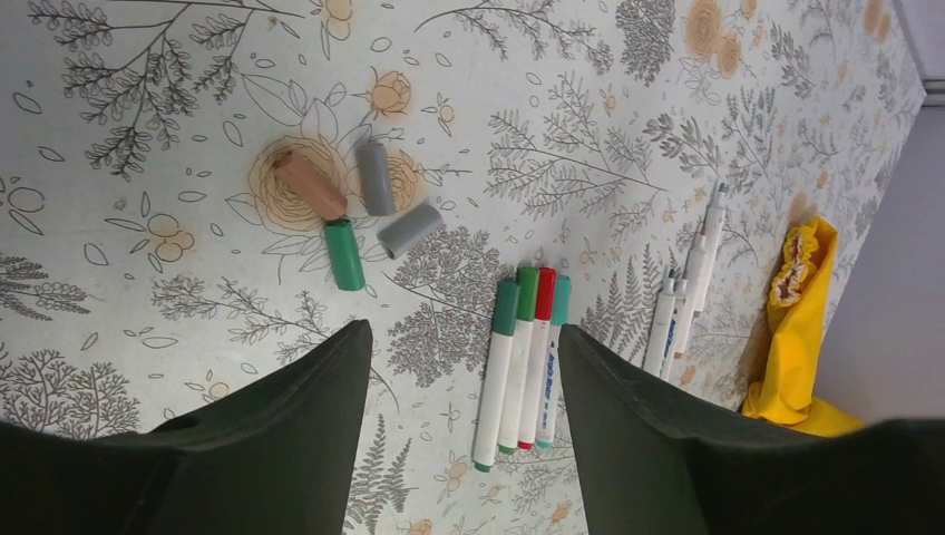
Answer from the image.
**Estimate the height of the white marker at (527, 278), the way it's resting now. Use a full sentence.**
In this pose, the height of the white marker at (527, 278) is 0.6 inches.

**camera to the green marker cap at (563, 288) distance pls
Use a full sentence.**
The distance between the lens and the green marker cap at (563, 288) is 11.6 inches.

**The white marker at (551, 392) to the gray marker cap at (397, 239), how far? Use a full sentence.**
A straight line from the white marker at (551, 392) to the gray marker cap at (397, 239) would be 6.2 inches long.

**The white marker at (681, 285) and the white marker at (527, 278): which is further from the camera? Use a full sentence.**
Of the white marker at (681, 285) and the white marker at (527, 278), the camera is farther from the white marker at (681, 285).

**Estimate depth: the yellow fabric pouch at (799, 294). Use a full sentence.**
The depth of the yellow fabric pouch at (799, 294) is 19.1 inches.

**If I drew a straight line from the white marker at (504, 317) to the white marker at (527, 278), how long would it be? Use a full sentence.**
The straight-line distance between the white marker at (504, 317) and the white marker at (527, 278) is 1.0 inches.

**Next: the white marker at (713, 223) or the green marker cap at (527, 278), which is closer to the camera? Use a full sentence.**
Comparing the white marker at (713, 223) with the green marker cap at (527, 278), the nearer to the camera is the green marker cap.

